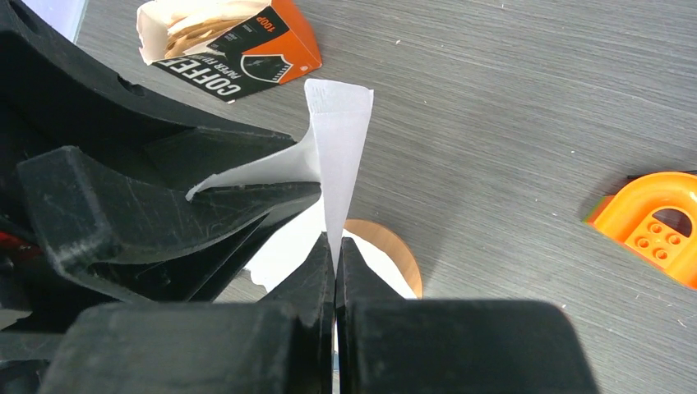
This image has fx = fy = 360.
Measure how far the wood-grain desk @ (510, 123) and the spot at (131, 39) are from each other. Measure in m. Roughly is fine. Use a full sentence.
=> Between the wood-grain desk @ (510, 123) and the spot at (131, 39), the distance is 0.51 meters.
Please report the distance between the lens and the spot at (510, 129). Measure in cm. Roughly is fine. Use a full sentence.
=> Relative to the camera, the spot at (510, 129) sits at a depth of 37 centimeters.
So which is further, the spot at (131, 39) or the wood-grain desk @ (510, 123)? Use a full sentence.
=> Seen from the camera, of the spot at (131, 39) and the wood-grain desk @ (510, 123) the further one is the spot at (131, 39).
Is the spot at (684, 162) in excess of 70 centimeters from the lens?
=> no
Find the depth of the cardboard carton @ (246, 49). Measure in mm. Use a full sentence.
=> Measured from the camera, the cardboard carton @ (246, 49) is 343 millimeters away.
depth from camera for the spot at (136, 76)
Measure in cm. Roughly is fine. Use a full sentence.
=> The z-distance from the camera to the spot at (136, 76) is 50 centimeters.
